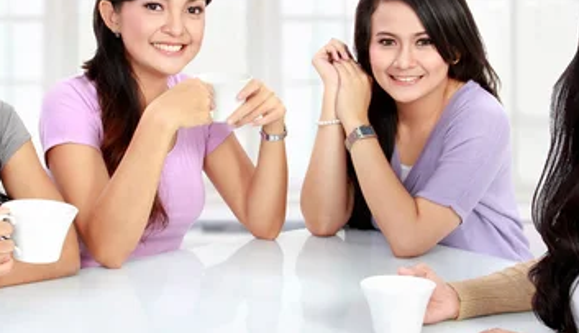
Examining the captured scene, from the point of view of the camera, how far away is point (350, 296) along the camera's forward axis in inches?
57.2

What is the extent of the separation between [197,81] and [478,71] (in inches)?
23.9

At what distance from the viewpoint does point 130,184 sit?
5.48ft

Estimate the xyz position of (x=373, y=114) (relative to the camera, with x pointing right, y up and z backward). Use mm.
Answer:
(177, 111, -2047)

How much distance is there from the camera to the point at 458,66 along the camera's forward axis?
197 cm

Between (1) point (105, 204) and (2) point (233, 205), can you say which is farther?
(2) point (233, 205)

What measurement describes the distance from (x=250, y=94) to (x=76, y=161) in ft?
1.12

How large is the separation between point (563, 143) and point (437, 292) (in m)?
0.27

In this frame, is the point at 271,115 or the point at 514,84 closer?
the point at 271,115

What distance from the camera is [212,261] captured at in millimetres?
1699

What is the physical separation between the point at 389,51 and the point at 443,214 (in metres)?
0.34

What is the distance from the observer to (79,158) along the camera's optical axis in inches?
69.5

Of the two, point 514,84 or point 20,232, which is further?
point 514,84

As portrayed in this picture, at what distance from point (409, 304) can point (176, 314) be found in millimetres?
343

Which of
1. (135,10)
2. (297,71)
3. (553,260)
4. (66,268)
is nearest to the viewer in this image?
(553,260)

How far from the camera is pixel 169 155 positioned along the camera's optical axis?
1.92 m

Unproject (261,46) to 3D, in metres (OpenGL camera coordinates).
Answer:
(-0.13, 0.56, -4.52)

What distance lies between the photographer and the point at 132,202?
1.67 meters

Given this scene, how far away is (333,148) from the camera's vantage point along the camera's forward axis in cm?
198

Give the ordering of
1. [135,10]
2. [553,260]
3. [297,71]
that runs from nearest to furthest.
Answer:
[553,260] → [135,10] → [297,71]

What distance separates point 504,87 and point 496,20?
0.32 m

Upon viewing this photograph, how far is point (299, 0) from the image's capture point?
180 inches

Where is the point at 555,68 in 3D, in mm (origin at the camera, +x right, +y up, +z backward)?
(1255, 465, -4587)
